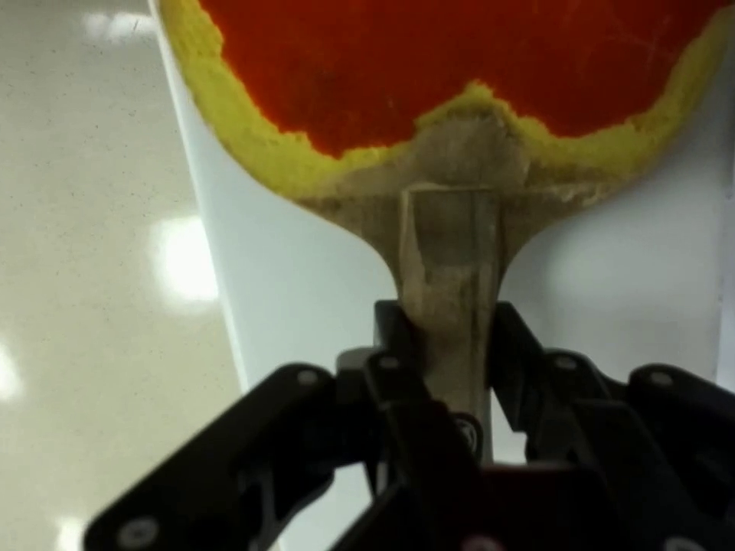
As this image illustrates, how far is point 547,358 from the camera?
13.2 cm

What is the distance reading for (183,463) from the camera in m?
0.092

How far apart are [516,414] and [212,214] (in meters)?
0.106

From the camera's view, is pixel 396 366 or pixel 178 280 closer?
pixel 396 366

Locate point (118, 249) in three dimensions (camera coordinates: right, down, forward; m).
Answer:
(-0.506, -0.052, 1.118)

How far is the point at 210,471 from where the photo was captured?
0.091 m

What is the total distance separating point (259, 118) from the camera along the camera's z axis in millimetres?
136

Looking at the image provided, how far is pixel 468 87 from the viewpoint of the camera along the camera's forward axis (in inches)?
5.52

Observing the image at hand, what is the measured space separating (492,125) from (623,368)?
10.2 centimetres

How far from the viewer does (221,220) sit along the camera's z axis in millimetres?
175

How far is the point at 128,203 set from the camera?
108.4 cm

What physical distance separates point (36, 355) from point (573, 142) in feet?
4.329

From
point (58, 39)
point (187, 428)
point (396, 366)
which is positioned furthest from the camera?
point (187, 428)

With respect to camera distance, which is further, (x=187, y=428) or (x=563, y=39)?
(x=187, y=428)

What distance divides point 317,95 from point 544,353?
8.3 centimetres

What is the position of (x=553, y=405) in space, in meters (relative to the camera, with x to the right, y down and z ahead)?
(0.038, 0.027, 0.117)

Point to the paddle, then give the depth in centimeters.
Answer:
[458, 69], 13.9 centimeters

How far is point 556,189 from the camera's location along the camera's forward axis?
14.7cm
